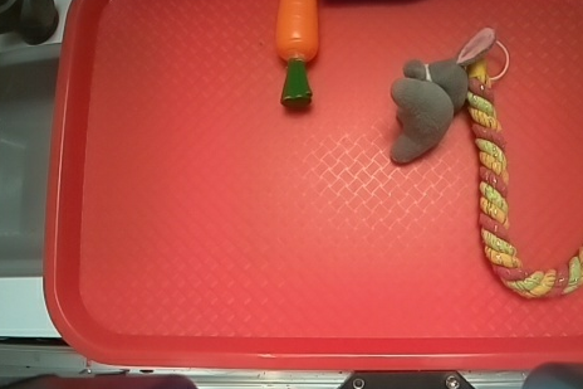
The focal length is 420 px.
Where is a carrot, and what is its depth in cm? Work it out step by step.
Location: (297, 22)
Endpoints: (277, 26), (317, 26)
Size in the image = 317 - 277 = 40 px
Physical size ≈ 2.8 cm
Depth = focal length * physical size / size in the image = 420 * 2.8 / 40 = 29.4 cm
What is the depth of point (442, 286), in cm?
28.3
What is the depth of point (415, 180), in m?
0.288
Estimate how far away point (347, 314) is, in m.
0.282
